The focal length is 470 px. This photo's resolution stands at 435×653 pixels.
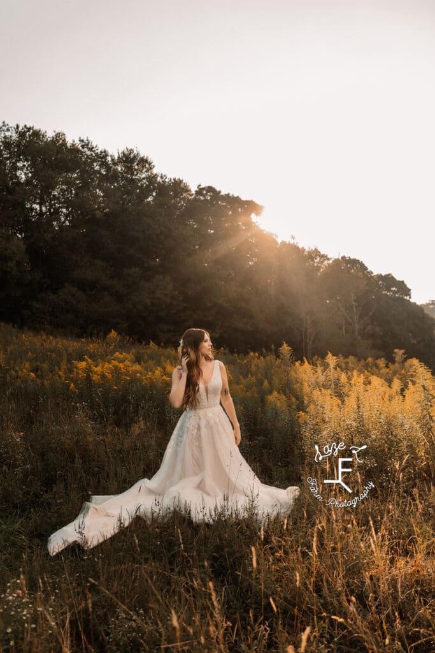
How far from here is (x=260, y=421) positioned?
272 inches

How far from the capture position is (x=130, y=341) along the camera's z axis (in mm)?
19234

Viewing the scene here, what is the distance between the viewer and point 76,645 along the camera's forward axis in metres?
2.71

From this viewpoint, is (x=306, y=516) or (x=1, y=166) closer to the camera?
(x=306, y=516)

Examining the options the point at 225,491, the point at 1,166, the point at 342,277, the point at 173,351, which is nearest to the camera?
the point at 225,491

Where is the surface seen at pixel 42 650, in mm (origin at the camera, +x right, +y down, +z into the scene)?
(-814, 1506, 2199)

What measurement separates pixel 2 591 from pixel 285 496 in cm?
261

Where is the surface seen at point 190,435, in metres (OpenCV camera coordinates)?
(-0.28, 1.14, 4.96)

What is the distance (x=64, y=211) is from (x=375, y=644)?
80.5 ft

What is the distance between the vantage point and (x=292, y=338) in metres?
28.1

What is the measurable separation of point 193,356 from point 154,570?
7.10 feet

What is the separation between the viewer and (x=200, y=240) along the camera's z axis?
90.3ft

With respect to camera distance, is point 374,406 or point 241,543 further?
point 374,406

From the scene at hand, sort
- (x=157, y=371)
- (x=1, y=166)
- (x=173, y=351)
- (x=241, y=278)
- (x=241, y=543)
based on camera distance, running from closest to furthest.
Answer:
(x=241, y=543)
(x=157, y=371)
(x=173, y=351)
(x=1, y=166)
(x=241, y=278)

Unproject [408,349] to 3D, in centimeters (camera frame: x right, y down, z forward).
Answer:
(1512, 179, 3744)

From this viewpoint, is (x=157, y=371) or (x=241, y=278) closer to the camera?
(x=157, y=371)

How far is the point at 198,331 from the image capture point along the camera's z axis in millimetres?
5020

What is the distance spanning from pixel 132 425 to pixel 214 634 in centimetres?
514

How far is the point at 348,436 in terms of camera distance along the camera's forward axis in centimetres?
548

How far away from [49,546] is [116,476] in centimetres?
165

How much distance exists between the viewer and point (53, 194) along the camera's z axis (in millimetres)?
23766

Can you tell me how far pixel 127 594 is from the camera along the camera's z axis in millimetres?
3016

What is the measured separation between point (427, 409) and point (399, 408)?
34cm
